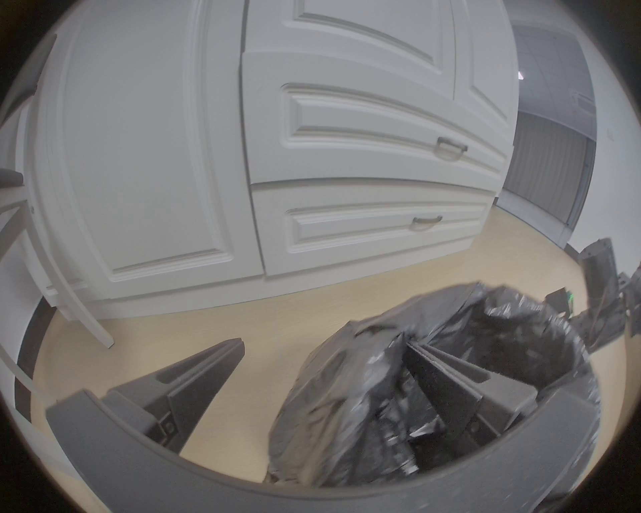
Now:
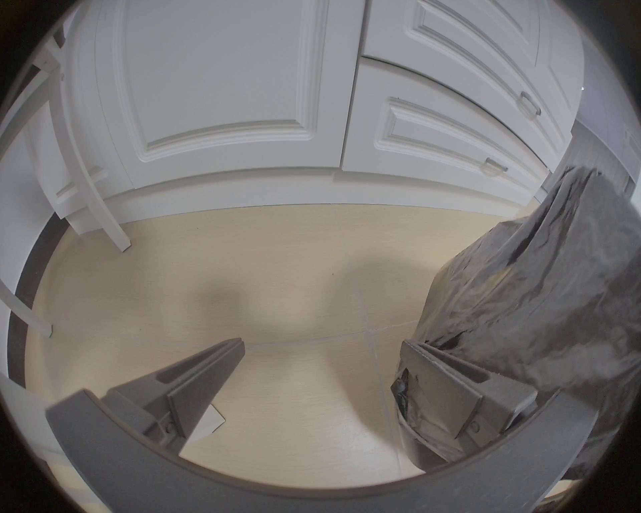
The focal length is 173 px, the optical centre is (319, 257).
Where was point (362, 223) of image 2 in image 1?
[295, 314]
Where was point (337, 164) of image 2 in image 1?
[261, 272]
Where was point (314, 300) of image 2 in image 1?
[251, 394]
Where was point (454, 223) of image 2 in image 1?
[395, 286]
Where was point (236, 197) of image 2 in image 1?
[190, 303]
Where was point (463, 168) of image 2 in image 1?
[389, 237]
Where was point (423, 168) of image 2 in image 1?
[344, 253]
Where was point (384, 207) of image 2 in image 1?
[319, 291]
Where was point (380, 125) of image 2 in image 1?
[287, 234]
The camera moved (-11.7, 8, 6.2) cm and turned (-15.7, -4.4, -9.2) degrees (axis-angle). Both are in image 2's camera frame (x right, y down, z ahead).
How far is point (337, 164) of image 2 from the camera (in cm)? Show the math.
In image 1: (261, 272)
Lens distortion: too large to triangulate
Depth ≈ 27.7 cm
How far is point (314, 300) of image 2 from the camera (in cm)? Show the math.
In image 1: (251, 394)
Lens distortion: too large to triangulate
Depth ≈ 22.6 cm
